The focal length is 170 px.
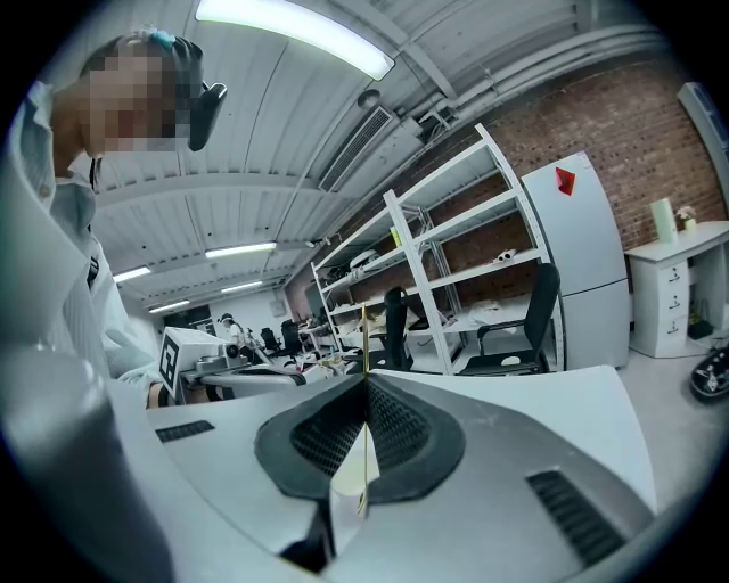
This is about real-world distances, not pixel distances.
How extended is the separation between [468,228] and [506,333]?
122.1 centimetres

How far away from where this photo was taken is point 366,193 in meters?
2.43

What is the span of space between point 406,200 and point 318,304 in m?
3.15

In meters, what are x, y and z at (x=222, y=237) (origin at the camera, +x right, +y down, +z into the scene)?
(-2.622, -0.957, 2.531)

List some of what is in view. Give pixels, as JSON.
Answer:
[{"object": "handle", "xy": [366, 329]}]

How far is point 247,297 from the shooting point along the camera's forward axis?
499.3 cm

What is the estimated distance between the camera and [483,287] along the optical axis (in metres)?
1.67

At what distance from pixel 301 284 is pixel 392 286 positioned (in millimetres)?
3654

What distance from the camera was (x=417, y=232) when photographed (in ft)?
6.88

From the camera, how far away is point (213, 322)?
4440 mm

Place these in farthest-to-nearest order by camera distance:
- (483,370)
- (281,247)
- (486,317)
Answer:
(281,247) → (486,317) → (483,370)

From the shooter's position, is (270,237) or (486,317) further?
(270,237)

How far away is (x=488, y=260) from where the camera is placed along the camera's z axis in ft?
5.19

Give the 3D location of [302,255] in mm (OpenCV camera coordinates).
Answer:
(-1902, -1016, 4883)

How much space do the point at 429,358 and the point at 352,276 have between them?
1474 mm

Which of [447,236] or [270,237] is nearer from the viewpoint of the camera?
[447,236]

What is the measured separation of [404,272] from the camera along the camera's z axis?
8.084 ft

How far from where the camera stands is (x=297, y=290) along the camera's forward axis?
5.60 metres
